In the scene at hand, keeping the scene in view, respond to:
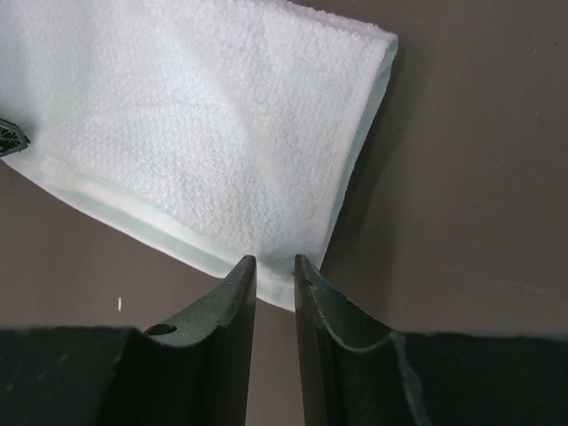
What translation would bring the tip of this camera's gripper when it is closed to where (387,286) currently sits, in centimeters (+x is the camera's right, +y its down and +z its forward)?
(5.0, 1.1, 0.7)

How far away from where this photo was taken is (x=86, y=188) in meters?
0.21

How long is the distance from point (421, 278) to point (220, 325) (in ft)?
0.34

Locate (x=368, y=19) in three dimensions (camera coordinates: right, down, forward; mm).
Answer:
(40, -92, 162)

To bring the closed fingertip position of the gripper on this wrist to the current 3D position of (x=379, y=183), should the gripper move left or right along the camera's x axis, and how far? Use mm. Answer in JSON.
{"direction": "right", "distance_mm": 47}

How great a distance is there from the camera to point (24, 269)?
236 mm

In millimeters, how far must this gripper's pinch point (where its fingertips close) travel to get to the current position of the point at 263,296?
31

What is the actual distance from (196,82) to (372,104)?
0.286 ft

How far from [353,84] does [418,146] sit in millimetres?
40

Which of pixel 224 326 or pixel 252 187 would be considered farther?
pixel 252 187

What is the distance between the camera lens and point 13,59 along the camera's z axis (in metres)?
0.21

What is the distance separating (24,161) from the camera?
222mm

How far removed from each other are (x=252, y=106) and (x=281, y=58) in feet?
0.08

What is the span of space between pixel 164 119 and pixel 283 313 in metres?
0.12

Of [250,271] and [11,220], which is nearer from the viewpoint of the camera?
[250,271]

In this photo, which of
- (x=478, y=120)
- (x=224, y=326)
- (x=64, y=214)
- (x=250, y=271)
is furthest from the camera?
(x=64, y=214)

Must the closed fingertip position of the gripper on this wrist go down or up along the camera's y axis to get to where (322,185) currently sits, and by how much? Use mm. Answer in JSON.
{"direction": "up", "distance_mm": 34}

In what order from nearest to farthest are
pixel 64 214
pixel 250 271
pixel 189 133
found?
pixel 250 271 → pixel 189 133 → pixel 64 214

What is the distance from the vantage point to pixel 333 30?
142 millimetres

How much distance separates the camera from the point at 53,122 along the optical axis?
0.21 meters

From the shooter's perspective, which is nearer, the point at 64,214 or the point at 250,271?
the point at 250,271

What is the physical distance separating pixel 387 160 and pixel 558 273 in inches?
3.17

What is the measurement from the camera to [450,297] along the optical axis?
147mm

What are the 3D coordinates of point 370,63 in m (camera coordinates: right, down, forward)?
(0.035, -0.061, 0.138)

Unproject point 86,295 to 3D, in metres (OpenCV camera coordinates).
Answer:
(-0.124, 0.050, 0.216)

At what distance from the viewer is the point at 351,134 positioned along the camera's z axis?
0.14 meters

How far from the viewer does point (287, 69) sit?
15.2cm
